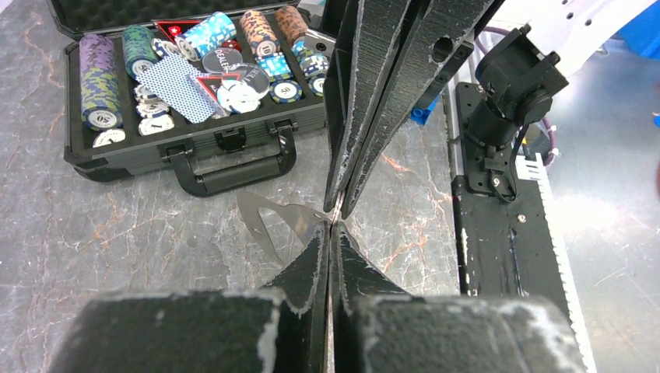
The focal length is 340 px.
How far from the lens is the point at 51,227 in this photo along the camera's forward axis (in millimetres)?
361

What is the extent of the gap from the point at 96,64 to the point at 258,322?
47.7cm

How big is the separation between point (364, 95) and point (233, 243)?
287 mm

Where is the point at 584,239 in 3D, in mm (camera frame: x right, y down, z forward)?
(309, 65, 414)

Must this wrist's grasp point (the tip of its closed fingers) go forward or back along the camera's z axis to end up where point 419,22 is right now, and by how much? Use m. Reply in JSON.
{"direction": "back", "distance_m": 0.026}

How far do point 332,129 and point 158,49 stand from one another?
35.3cm

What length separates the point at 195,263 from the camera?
1.174 feet

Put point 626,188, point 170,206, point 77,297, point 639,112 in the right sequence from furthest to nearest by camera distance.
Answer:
point 639,112 → point 626,188 → point 170,206 → point 77,297

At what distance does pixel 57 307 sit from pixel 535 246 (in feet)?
1.70

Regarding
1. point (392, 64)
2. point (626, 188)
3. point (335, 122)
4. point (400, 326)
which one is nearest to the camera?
point (400, 326)

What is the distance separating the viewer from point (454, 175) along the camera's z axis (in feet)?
1.49

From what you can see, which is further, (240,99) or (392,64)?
(240,99)

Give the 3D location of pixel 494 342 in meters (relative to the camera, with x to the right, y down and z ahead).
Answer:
(0.015, 0.014, 0.031)

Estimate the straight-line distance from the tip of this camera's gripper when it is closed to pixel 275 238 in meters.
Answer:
0.24

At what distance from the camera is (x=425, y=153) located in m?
0.46

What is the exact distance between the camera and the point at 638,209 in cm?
44.4

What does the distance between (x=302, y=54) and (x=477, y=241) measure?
324mm

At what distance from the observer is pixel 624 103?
547 mm

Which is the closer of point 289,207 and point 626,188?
point 289,207

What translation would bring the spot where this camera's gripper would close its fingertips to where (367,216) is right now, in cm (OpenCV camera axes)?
(4.1, 1.6, 25.5)

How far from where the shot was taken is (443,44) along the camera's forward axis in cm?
12.7

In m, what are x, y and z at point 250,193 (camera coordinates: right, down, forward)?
(-0.101, 0.008, 0.400)

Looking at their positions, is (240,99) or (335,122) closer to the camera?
(335,122)

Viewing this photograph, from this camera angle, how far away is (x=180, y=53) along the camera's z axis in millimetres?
437

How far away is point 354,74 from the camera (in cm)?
13.0

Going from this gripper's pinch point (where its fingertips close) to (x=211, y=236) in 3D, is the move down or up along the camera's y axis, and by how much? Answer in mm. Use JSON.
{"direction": "down", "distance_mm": 36}

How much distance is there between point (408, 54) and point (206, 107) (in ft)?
1.09
